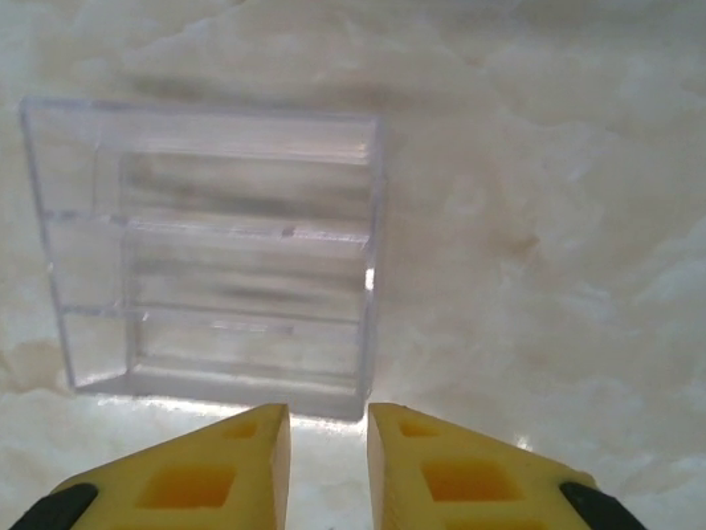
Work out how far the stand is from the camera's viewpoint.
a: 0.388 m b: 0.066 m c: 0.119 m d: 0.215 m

d

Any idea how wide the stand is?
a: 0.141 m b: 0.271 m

a

